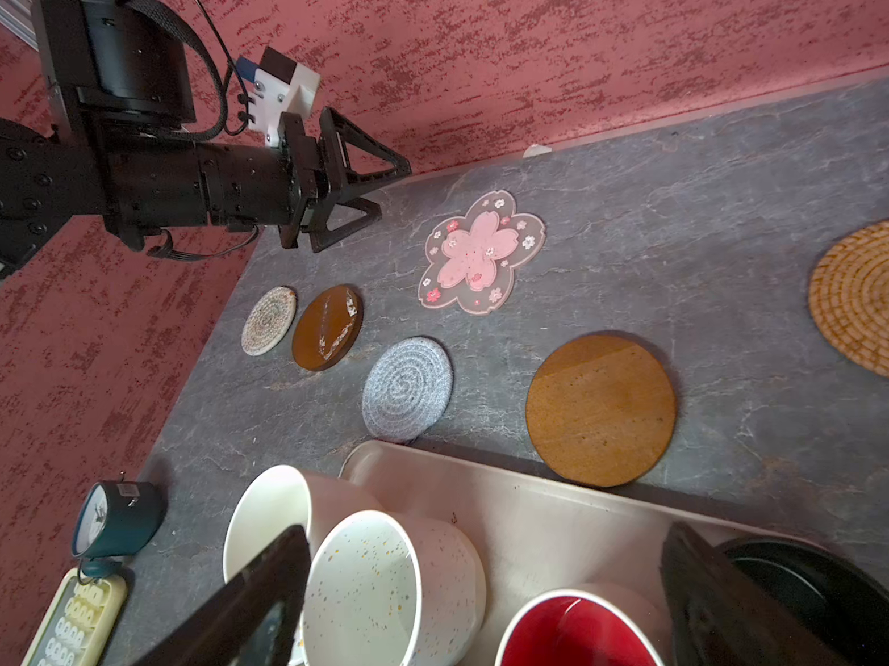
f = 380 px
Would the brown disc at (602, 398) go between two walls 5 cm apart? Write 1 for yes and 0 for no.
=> 0
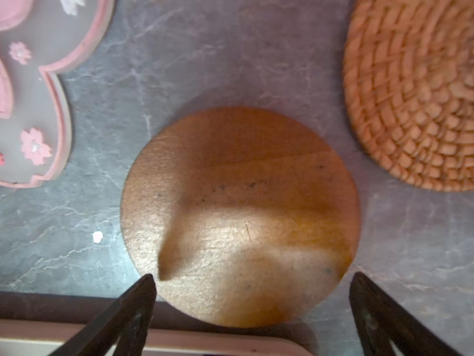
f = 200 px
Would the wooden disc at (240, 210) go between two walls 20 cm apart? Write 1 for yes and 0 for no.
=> 1
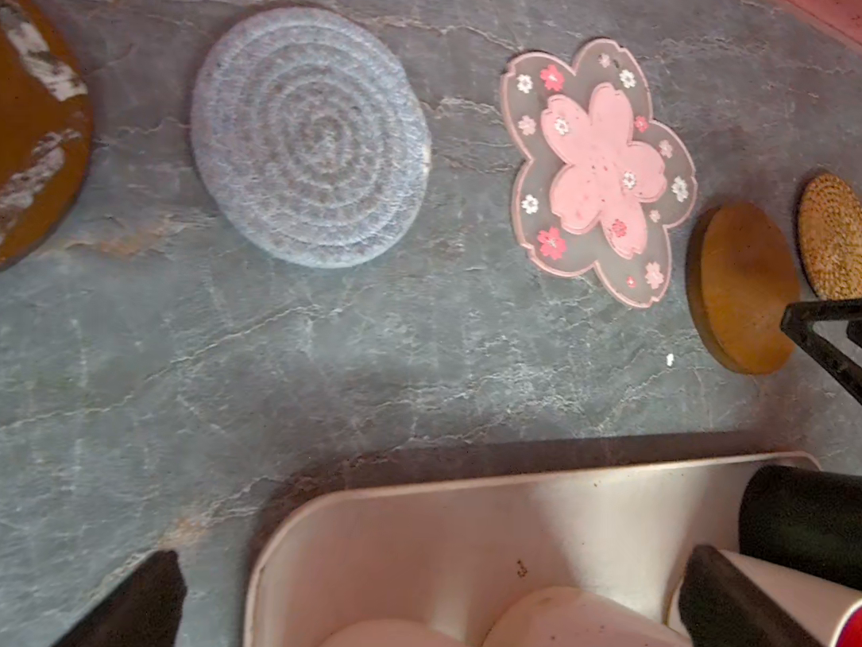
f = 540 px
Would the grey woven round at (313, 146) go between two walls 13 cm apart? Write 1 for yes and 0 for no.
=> 1
